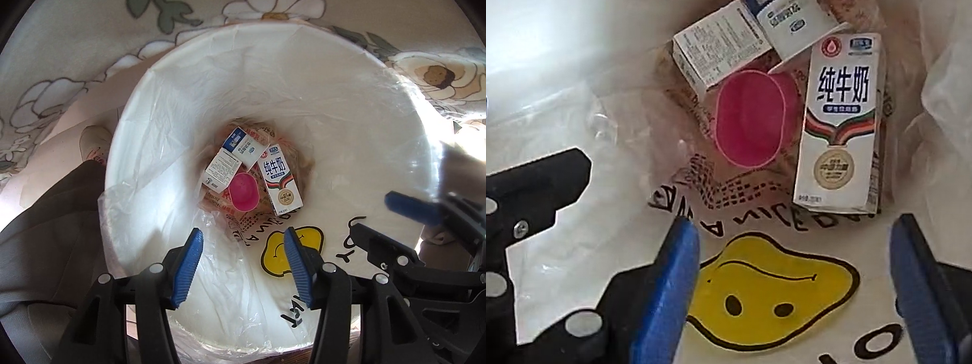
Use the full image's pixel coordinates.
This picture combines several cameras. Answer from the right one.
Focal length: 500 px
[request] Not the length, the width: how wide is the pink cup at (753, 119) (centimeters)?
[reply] 6
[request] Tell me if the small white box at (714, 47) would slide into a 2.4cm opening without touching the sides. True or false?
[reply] False.
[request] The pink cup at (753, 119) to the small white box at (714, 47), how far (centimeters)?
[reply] 6
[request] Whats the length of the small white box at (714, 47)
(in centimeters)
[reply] 7
